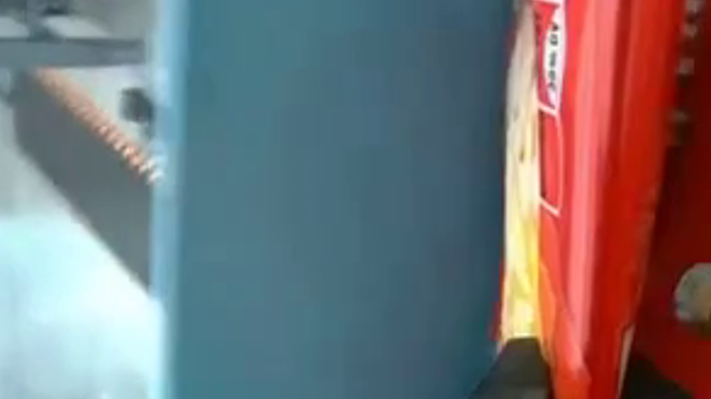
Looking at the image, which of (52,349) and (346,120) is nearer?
(346,120)

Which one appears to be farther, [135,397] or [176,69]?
[135,397]

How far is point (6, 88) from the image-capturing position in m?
3.56

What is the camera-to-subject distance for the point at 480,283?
0.18 meters

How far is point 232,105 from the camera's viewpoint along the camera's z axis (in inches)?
5.61

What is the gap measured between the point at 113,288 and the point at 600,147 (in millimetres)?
3014

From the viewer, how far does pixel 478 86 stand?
0.16 meters

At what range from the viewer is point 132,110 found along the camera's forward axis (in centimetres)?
263.7

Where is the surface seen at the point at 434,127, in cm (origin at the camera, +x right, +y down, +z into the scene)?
(1.7, -1.4, 16.2)

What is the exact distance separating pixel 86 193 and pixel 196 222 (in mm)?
3025

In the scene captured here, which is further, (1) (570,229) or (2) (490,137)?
(2) (490,137)

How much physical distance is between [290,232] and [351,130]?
23 mm

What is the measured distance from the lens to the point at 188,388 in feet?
0.52

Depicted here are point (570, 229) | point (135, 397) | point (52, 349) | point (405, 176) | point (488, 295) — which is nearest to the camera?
point (570, 229)

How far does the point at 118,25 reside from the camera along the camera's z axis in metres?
2.71

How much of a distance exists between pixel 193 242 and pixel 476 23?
68 millimetres

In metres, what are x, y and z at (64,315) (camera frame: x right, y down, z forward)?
(-1.135, 0.469, 3.389)

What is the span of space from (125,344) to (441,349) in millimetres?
2910

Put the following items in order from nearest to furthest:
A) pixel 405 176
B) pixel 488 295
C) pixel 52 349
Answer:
pixel 405 176
pixel 488 295
pixel 52 349

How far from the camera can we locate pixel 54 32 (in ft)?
9.53

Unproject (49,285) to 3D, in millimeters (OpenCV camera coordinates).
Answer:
(-1216, 360, 3472)

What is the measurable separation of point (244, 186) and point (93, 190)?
2.95m

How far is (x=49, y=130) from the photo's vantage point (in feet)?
10.61
